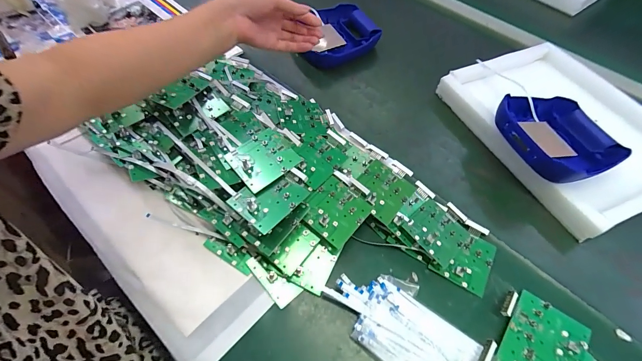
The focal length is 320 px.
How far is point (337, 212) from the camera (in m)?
0.420
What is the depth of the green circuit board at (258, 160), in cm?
43.6
